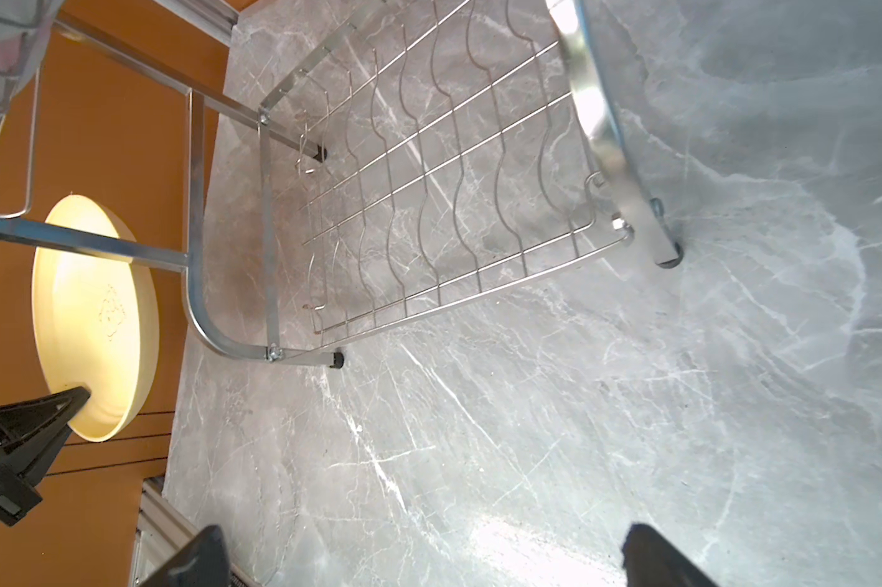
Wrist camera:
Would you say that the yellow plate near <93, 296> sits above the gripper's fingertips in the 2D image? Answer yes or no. Yes.
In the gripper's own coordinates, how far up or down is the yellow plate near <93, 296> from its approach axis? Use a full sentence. In gripper coordinates, the vertical correction needed to align with the yellow plate near <93, 296> is 3.2 in down.
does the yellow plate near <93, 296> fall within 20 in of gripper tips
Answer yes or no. Yes.
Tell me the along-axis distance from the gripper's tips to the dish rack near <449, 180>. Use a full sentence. Along the tool axis, the dish rack near <449, 180> sits beyond the tool tip by 12.7 in.
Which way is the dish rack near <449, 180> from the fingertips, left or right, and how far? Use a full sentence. Relative to the jaws, the side-to-side position of the dish rack near <449, 180> is 1.0 in to the right.
